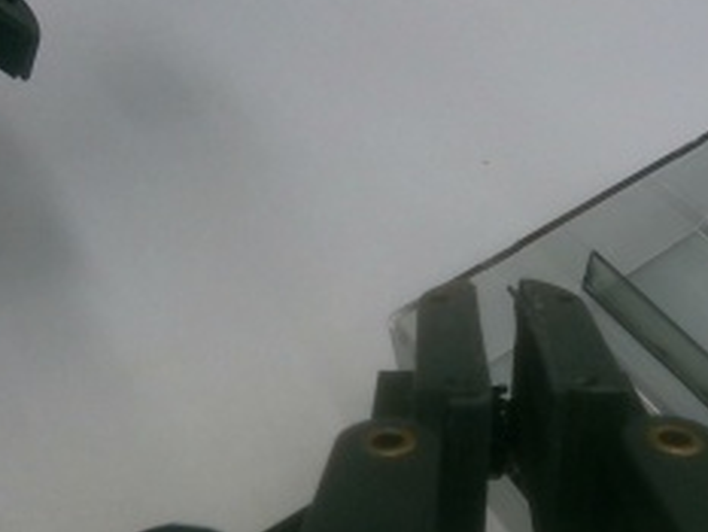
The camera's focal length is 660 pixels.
Input: Out of point (x=560, y=387) and point (x=642, y=28), which one is the farther away?
Output: My answer is point (x=642, y=28).
Input: Point (x=679, y=183) vs point (x=591, y=196), which is nearer the lens?
Output: Point (x=679, y=183) is closer to the camera.
Input: How far is point (x=433, y=168) from where the picture was taken? Use centimetres.
Output: Around 23.2 cm.
Input: What is the distance between the camera and point (x=305, y=120)? Use centimetres.
Output: I'd estimate 25.7 cm.
Input: what is distance of point (x=381, y=144) to the camera
Use centimetres.
Output: Looks like 24.3 cm.
